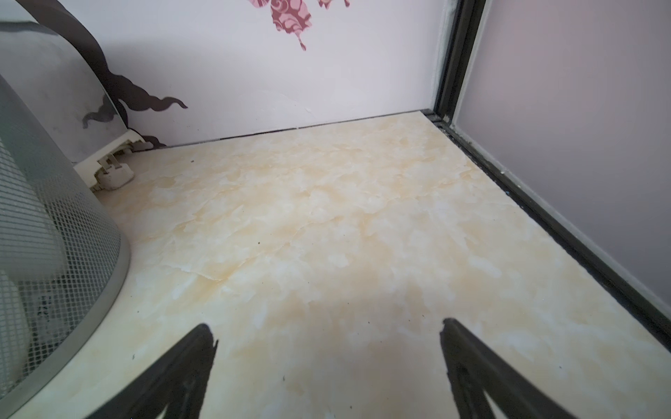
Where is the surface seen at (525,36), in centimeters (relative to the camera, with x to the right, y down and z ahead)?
(26.9, -20.8, 31.7)

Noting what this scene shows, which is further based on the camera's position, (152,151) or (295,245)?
(152,151)

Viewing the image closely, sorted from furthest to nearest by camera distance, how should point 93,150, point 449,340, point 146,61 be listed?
point 146,61
point 93,150
point 449,340

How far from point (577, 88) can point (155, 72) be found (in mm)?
604

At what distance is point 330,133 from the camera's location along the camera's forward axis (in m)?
0.431

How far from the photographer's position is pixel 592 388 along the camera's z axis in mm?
150

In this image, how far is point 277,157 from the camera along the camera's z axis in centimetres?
38.2

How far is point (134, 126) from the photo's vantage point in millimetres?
446

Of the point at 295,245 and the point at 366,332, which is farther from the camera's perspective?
the point at 295,245

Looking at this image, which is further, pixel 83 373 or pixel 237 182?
pixel 237 182

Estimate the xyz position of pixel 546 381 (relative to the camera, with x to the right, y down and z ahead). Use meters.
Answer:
(0.143, 0.110, 0.153)

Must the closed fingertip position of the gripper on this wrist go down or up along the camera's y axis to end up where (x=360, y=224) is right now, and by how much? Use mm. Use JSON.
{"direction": "up", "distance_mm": 27}

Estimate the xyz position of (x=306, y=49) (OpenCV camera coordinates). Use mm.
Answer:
(-36, -254, 420)

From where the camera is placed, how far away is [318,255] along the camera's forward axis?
9.38 inches

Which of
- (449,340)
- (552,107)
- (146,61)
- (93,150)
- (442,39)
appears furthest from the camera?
(442,39)

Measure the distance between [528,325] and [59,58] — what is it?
0.601 metres

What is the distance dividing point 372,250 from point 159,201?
29.0cm

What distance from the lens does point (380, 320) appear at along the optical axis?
18.8 centimetres

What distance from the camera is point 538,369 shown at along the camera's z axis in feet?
0.520

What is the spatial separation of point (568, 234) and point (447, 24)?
369 millimetres

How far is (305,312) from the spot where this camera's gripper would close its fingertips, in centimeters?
11.1

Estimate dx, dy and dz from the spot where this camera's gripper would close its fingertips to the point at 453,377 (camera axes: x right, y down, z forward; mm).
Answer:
(47, 11, -8)

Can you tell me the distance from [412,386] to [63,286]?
0.260 metres

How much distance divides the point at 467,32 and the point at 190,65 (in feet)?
1.579

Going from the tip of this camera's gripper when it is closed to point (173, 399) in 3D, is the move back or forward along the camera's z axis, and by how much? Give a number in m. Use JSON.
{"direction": "back", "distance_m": 0.018}

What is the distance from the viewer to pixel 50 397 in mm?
168

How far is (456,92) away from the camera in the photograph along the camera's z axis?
45.9cm
